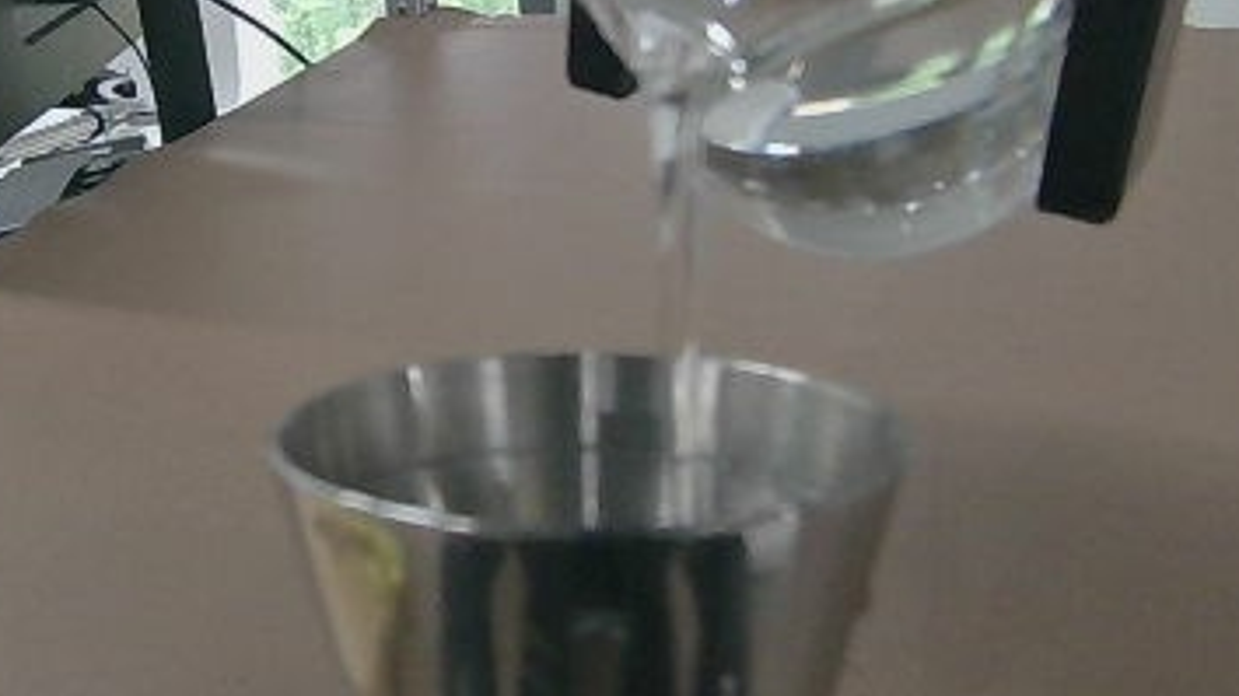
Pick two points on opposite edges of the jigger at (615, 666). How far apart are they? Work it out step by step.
True size ~ 3.6 cm
Edge pixels: (341, 666), (838, 666)
Size in pixels = 838 - 341 = 497 px
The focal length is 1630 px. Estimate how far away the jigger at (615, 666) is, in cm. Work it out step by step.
Depth = focal length * true size / size in pixels = 1630 * 3.6 / 497 = 11.8 cm
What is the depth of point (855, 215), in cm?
15.2
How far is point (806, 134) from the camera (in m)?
0.14
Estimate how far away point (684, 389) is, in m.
0.17
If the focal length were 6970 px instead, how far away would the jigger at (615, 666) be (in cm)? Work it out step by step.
Depth = focal length * true size / size in pixels = 6970 * 3.6 / 497 = 50.5 cm
